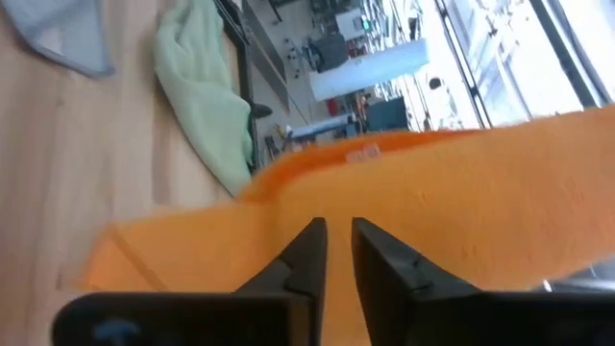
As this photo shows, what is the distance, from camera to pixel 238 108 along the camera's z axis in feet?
1.555

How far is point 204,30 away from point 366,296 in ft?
1.478

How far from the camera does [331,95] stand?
15.075 ft

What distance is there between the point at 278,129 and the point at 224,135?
3.245 m

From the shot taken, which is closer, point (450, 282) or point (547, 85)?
point (450, 282)

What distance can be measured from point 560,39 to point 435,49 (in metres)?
1.538

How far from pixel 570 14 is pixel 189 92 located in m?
4.104

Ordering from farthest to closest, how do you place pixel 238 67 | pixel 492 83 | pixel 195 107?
pixel 492 83
pixel 238 67
pixel 195 107

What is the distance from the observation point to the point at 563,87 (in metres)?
3.086

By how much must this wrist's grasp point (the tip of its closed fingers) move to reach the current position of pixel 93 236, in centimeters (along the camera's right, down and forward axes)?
(-17.7, 2.9, 13.0)

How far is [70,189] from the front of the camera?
0.751ft

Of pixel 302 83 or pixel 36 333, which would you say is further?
pixel 302 83

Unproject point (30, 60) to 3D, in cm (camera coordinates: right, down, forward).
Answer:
(-20.0, -8.3, 22.2)

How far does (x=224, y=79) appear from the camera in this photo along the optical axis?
47.3 cm

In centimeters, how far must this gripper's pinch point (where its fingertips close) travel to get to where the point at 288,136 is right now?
367.4

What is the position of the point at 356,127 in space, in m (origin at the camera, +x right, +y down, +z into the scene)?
(0.525, -0.527, 3.422)

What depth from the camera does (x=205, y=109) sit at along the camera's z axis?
1.306ft

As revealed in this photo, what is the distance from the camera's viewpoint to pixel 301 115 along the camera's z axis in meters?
4.595

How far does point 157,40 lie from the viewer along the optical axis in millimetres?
348

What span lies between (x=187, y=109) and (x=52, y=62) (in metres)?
0.142

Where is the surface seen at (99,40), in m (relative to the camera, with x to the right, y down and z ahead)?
(-0.193, -0.124, 0.283)

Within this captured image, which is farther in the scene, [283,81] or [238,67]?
[283,81]

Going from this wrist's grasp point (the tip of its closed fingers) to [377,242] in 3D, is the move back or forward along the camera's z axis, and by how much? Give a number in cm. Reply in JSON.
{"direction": "back", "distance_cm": 2.7}

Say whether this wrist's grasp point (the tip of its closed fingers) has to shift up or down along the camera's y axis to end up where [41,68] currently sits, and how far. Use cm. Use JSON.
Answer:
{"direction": "up", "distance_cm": 9.8}

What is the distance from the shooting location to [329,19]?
4623mm

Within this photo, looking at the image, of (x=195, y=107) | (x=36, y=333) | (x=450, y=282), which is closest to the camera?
(x=450, y=282)

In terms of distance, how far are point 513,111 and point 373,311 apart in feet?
14.163
